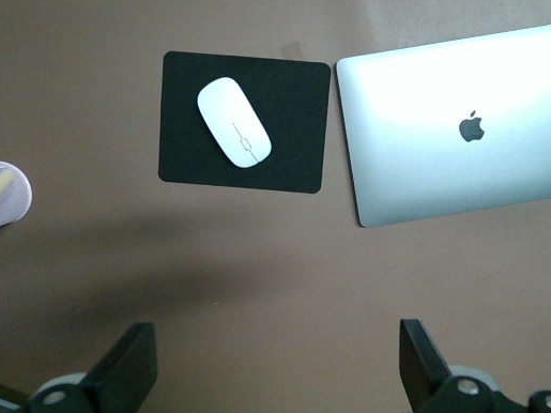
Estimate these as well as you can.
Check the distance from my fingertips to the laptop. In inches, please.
16.5
